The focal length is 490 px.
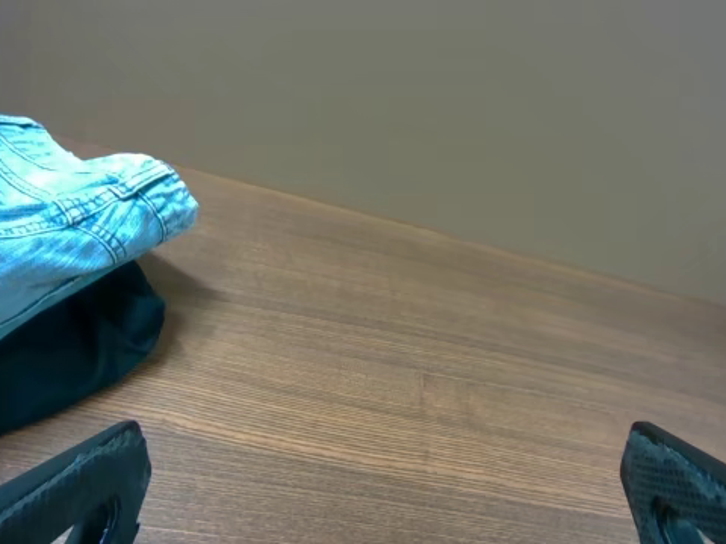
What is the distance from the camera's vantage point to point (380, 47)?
514 mm

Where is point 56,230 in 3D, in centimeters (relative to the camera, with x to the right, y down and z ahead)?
(-16.4, -2.2, 27.1)

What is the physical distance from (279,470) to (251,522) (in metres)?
0.03

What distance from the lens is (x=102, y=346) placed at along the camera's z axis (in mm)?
293

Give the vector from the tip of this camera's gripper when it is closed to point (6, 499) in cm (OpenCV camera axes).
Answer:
(-5.1, -0.4, -2.9)

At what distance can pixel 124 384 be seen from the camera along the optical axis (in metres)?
0.30

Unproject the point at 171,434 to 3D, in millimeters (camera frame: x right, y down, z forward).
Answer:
(-108, 92, 283)

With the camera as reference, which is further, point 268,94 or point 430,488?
point 268,94

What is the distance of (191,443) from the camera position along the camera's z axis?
28.1 centimetres

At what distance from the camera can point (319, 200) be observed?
0.61m

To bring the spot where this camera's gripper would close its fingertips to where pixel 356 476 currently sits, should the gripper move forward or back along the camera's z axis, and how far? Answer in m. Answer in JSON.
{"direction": "forward", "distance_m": 0.193}

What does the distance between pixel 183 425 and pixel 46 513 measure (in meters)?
0.23

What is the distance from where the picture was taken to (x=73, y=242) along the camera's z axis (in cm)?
27.4

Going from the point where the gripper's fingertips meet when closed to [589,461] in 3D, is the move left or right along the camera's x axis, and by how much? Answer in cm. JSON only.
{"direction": "right", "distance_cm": 15.9}

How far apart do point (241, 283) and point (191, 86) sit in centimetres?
25.8

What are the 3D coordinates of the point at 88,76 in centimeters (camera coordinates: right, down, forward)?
(-29.7, -21.3, 54.6)

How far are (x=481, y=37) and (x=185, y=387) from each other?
1.437 feet

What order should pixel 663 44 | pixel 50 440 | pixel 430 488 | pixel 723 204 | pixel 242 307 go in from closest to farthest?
1. pixel 50 440
2. pixel 430 488
3. pixel 242 307
4. pixel 663 44
5. pixel 723 204

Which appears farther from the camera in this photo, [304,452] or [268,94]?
[268,94]

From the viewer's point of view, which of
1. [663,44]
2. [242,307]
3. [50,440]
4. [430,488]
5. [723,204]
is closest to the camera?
[50,440]

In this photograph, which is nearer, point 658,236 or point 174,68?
point 174,68

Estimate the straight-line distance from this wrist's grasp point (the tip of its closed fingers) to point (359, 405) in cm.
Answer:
25.0

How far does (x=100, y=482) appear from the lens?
0.08 meters

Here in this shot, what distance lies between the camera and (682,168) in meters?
0.56

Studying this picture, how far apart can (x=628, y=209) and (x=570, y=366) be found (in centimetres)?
26.7

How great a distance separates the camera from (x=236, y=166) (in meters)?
0.59

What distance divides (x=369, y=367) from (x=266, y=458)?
11.4 cm
